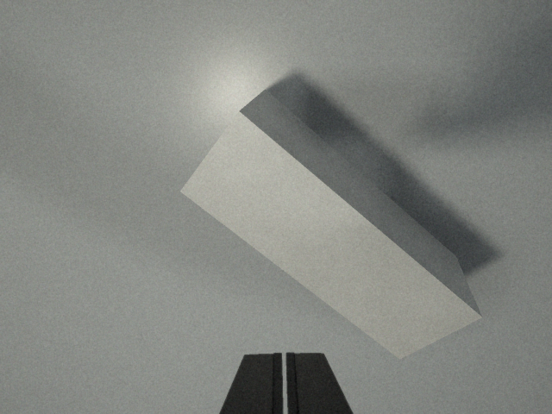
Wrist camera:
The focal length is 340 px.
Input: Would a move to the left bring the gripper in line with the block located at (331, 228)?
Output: no
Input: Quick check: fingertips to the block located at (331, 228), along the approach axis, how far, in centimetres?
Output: Estimated 7.2cm.
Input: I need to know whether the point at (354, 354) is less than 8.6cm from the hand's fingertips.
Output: no
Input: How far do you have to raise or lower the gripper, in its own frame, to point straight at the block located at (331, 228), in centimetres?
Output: I'd say 0.5cm up.
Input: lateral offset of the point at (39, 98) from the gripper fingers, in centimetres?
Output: I'd say 14.1cm to the left.
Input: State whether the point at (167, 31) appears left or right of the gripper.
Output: Should be left.
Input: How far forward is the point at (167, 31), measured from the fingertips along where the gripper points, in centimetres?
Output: About 12.0cm.
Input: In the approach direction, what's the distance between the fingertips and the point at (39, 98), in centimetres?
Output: I'd say 14.2cm.
